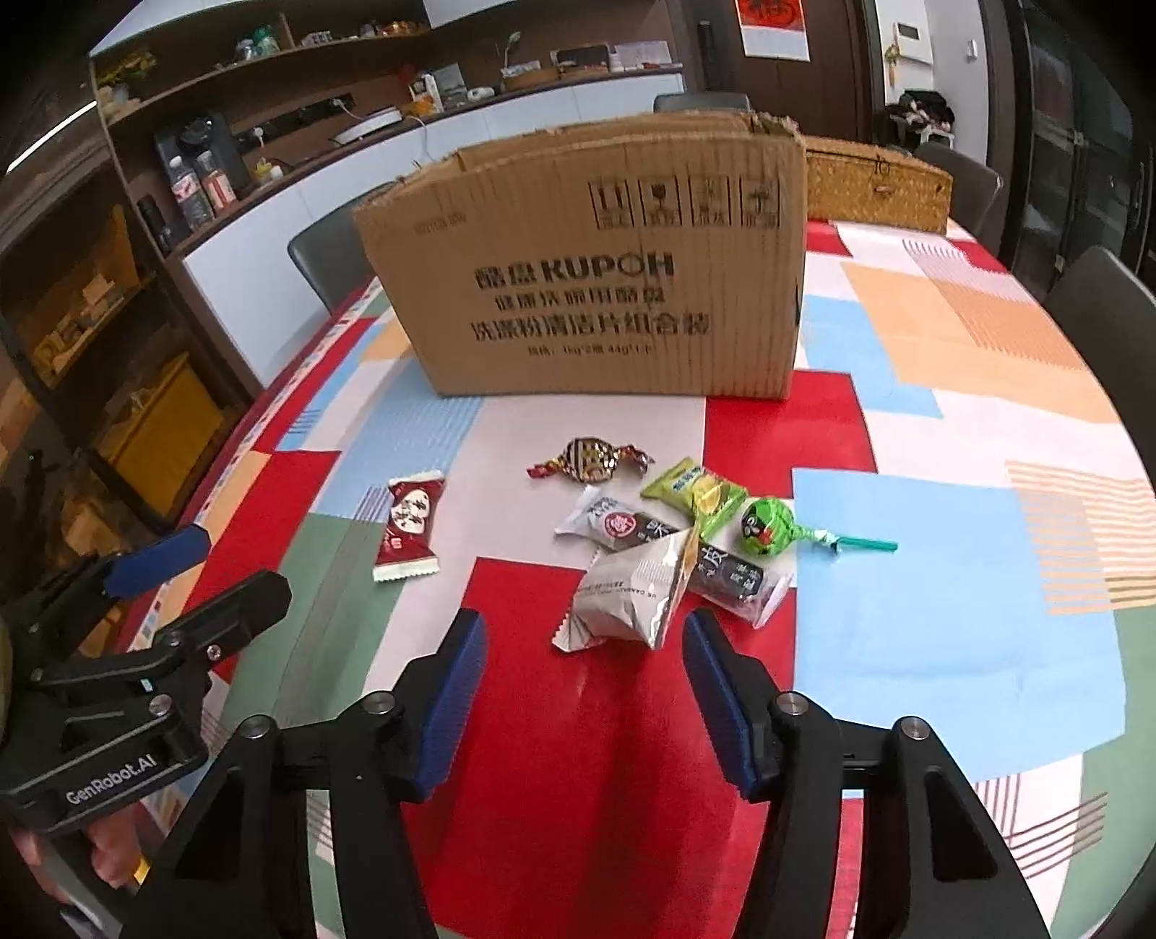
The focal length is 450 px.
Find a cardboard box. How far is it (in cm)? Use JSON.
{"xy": [632, 252], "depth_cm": 17.8}
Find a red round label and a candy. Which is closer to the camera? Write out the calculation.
Red round label: pixel (620, 523), depth ≈ 18.8 cm
Candy: pixel (587, 458), depth ≈ 21.5 cm
Depths: 18.8 < 21.5
Closer to the camera: red round label
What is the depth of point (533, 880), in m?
0.12
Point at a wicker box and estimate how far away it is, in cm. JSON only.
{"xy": [852, 180], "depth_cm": 34.7}
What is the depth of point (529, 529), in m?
0.22
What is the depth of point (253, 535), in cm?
25.9
